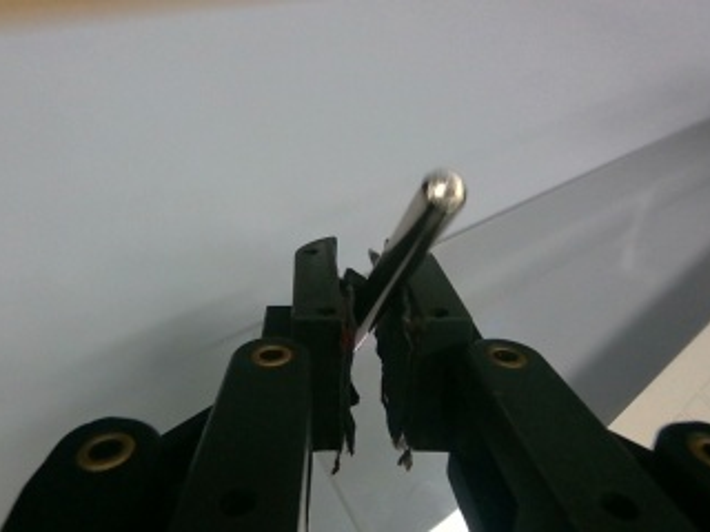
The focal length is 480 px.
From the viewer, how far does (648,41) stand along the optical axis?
1.149ft

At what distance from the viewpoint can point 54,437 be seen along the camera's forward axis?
0.399 ft

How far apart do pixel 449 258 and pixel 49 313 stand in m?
0.14

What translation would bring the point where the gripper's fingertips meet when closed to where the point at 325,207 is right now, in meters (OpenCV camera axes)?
(-0.013, -0.025, 0.079)

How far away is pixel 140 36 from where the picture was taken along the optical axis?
0.736 ft

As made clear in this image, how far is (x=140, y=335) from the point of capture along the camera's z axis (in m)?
0.14

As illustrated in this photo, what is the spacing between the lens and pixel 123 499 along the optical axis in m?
0.05

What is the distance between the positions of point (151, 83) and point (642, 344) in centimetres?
22.8

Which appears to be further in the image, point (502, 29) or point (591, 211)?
point (502, 29)

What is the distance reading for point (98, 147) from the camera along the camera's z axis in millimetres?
180

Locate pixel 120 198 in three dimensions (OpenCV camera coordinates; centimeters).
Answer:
(-8.6, -2.5, 16.9)

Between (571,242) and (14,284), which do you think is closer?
(14,284)

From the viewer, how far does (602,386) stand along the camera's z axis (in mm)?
175

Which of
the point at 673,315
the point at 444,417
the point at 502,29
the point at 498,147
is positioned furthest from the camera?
the point at 502,29

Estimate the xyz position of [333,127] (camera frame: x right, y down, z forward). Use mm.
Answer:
(-10, -63, 220)

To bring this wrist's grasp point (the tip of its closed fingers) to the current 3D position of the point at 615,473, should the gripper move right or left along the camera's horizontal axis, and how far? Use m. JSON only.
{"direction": "right", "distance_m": 0.027}

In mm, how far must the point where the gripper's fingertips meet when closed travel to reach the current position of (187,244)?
81

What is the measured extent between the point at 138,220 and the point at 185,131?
0.05 metres

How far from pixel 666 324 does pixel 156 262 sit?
0.20m

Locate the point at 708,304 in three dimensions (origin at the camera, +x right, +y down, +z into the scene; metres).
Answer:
(0.147, 0.016, 0.212)

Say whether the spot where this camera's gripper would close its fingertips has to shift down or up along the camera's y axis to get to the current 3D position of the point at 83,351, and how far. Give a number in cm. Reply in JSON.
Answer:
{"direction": "down", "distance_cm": 2.3}

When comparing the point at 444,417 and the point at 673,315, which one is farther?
the point at 673,315

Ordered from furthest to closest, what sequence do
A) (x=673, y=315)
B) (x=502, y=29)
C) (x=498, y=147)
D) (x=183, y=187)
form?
(x=502, y=29) → (x=498, y=147) → (x=673, y=315) → (x=183, y=187)

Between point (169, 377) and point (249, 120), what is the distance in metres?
0.12

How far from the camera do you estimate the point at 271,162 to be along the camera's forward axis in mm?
198

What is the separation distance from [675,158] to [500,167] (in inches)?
4.36

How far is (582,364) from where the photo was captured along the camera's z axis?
178mm
